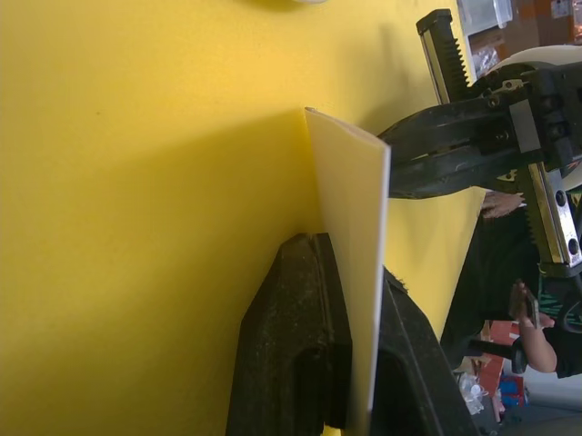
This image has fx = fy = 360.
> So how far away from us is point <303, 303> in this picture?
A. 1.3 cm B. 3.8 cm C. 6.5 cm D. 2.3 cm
C
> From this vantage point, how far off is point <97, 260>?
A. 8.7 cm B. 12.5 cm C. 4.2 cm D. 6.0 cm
D
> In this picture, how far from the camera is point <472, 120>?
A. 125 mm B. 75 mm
A
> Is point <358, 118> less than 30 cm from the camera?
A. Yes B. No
A
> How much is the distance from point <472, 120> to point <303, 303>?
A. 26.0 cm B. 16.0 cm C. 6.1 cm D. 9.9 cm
D
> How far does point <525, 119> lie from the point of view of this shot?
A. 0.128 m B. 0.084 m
A
